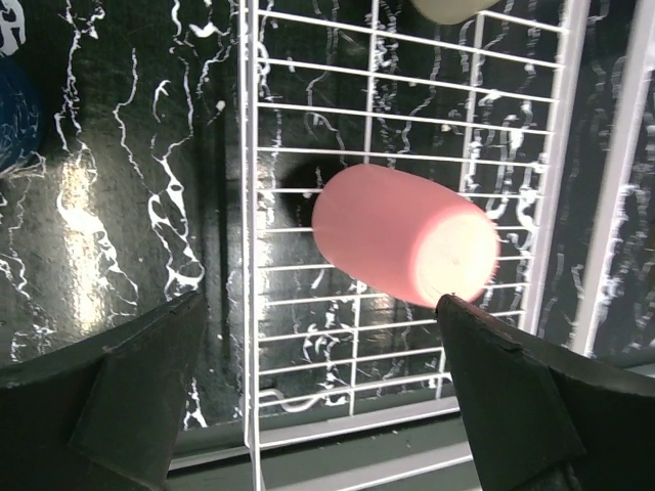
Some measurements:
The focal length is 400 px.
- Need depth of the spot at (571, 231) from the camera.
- The z-distance from the camera to the spot at (571, 231) is 42.9 centimeters.
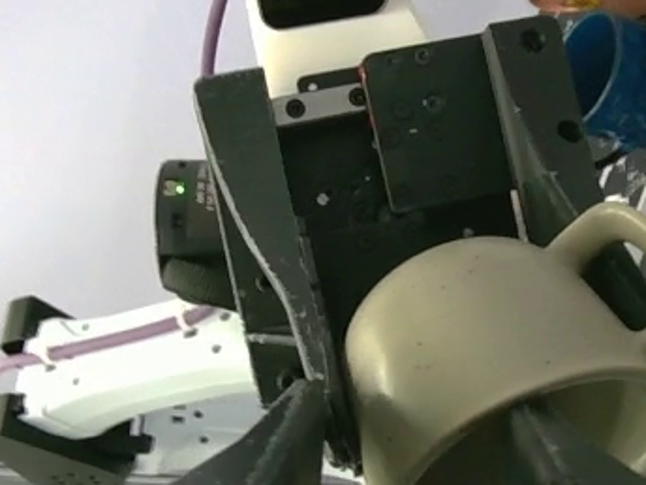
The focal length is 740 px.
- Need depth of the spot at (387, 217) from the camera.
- The z-distance from the camera to the spot at (387, 217) is 23.6 centimeters.
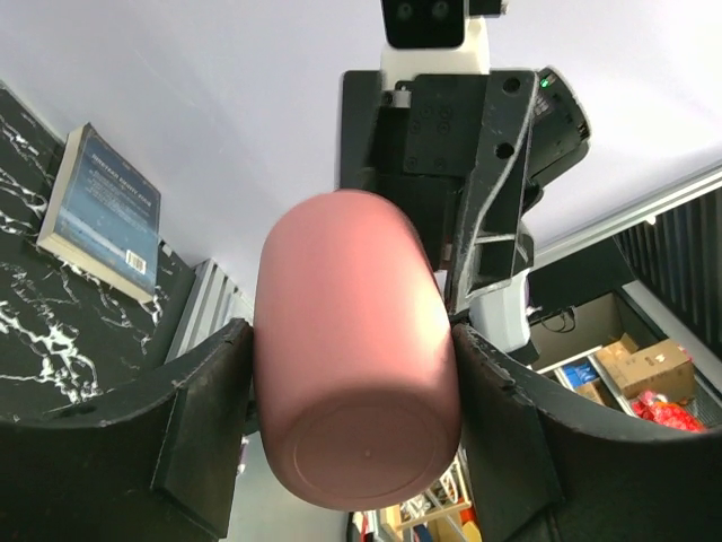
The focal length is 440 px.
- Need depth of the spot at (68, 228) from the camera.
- The z-distance from the camera to the spot at (68, 228) is 47.4 centimeters.
